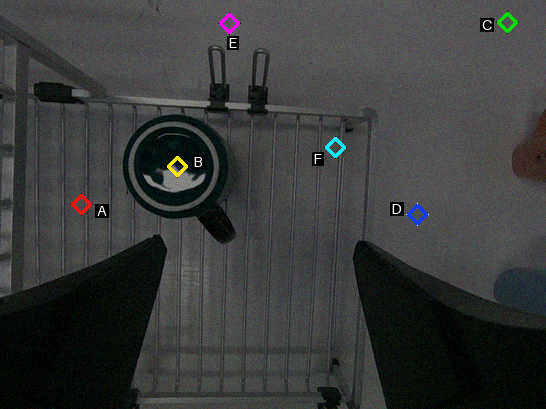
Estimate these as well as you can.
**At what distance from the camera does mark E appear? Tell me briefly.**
From the lens, mark E is about 15 inches away.

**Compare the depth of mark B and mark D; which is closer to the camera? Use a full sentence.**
The nearer to the camera, of mark B and mark D, is mark B.

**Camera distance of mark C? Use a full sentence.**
The distance between the lens and mark C is 16 inches.

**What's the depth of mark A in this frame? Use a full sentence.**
As far as I can tell, mark A is 15 inches from the camera.

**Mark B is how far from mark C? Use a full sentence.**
Measured in 3D, the distance from mark C to mark B is 17 inches.

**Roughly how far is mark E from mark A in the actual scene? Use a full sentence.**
The segment joining mark E and mark A has a length of 11 inches.

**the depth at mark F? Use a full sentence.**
Looking through the camera, mark F is about 16 inches away.

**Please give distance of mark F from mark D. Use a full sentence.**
Going straight from mark F to mark D covers 5 inches.

